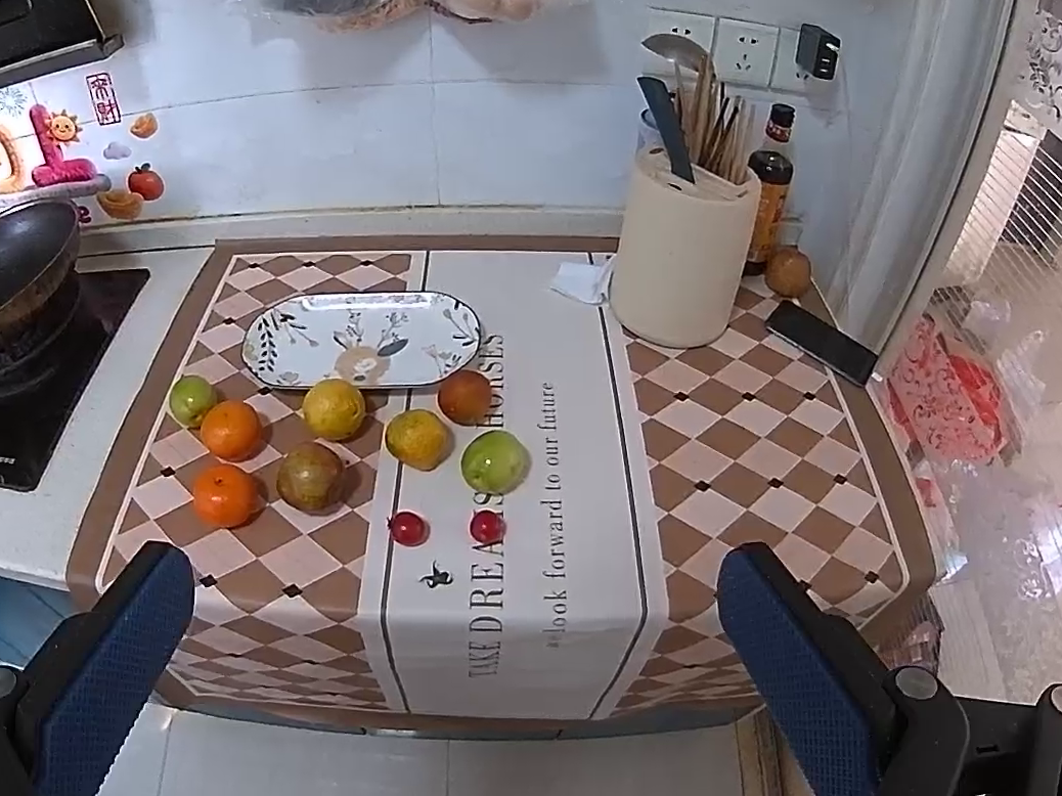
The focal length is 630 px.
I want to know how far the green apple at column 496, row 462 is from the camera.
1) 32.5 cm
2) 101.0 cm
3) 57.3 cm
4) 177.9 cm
3)
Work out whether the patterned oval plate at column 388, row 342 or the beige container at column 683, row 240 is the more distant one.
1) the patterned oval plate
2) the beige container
1)
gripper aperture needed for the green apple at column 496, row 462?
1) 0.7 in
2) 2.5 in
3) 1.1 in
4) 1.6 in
2)
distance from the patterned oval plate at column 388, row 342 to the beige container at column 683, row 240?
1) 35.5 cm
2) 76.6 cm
1)
